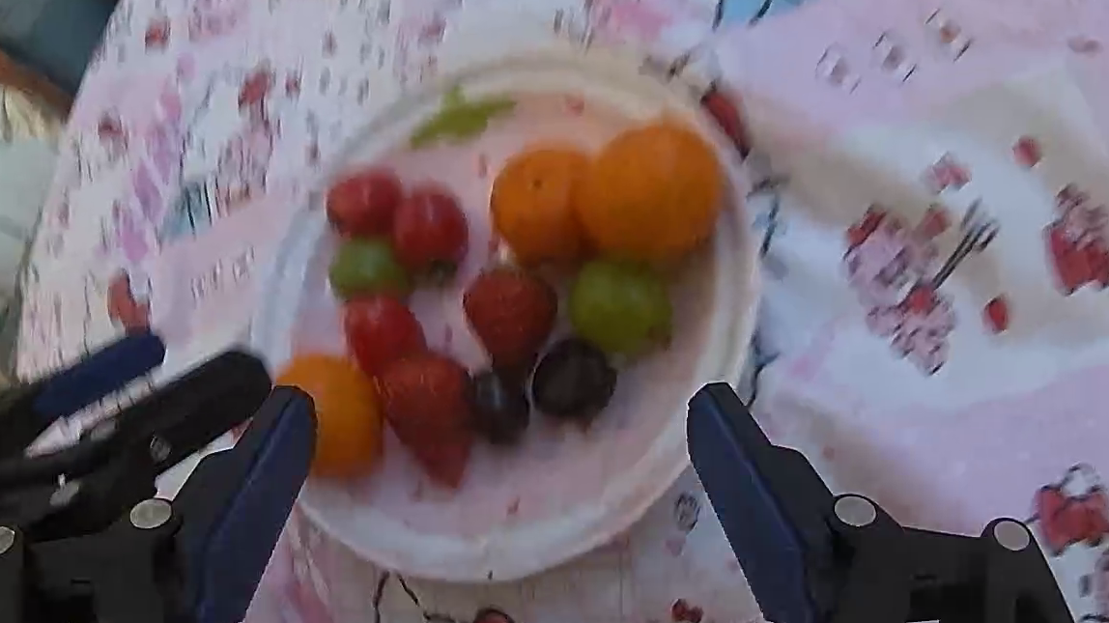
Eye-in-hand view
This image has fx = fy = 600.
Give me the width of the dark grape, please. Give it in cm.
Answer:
2.4
